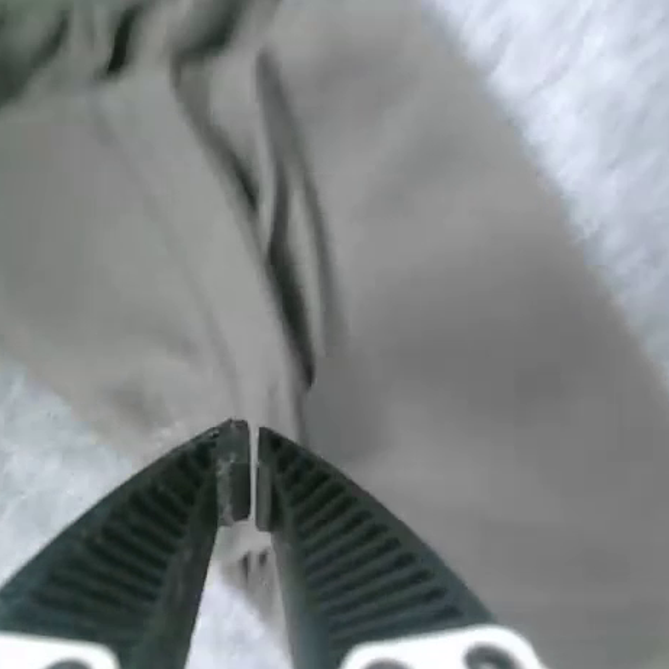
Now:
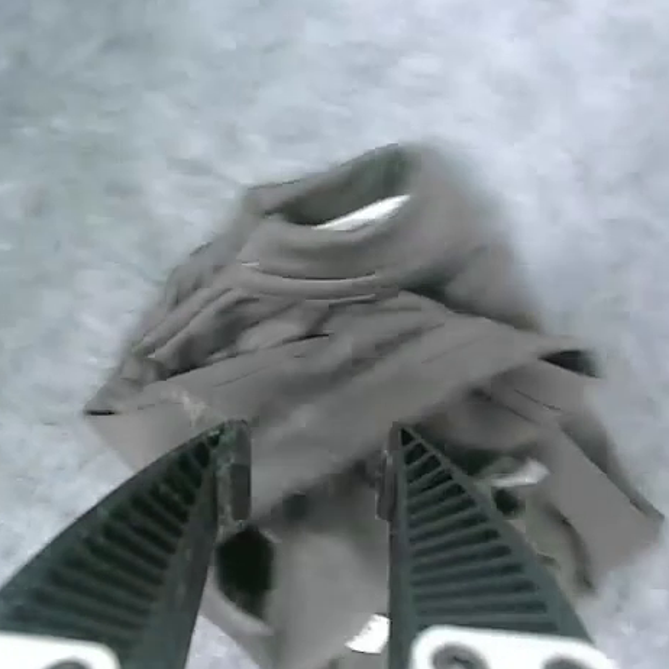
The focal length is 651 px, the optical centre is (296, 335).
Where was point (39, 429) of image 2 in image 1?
[51, 458]
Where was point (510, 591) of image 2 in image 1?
on the gripper
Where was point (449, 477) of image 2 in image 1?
on the gripper
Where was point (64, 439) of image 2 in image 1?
[77, 469]
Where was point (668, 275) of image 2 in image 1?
out of view
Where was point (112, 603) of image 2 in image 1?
on the gripper
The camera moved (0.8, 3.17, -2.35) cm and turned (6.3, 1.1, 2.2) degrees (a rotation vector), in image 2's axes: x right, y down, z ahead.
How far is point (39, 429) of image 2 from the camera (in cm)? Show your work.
Match in image 1: (51, 458)
Lens distortion: small
With the camera's turn undone = (51, 458) rotated by (-6.3, -1.1, -2.2) degrees = (36, 545)
Disparity in y = 545 - 429 = 116 px
Pixels from centre = 545 - 335 = 210 px
Depth = (focal length · move down - pixels from centre · move ahead) / disparity = (651 · 3.17 - 210 · (-2.35)) / 116 = (2063.67 - (-493.5)) / 116 = 2557.17 / 116 = 22.0 cm
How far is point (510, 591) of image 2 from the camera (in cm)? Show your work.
Match in image 1: it moves with the camera, so can't triangulate
Estimated depth ≈ 8.8 cm
